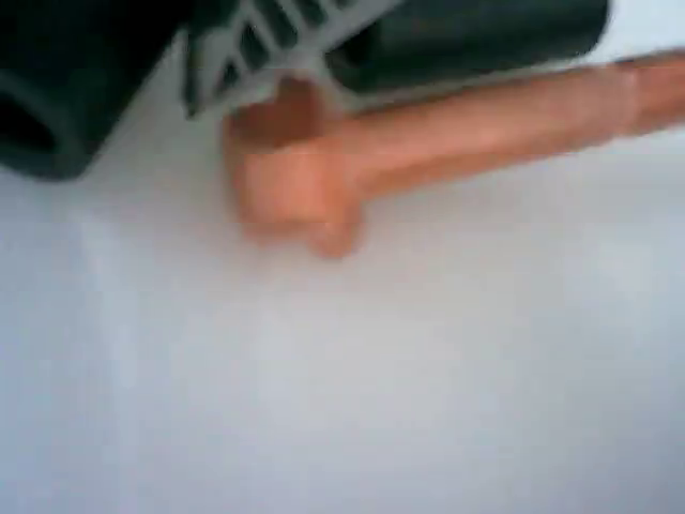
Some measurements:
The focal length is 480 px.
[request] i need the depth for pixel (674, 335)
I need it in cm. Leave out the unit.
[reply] 13.9
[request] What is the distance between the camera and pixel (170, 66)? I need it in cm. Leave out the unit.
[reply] 12.8
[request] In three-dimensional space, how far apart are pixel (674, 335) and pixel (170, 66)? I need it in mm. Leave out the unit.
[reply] 158
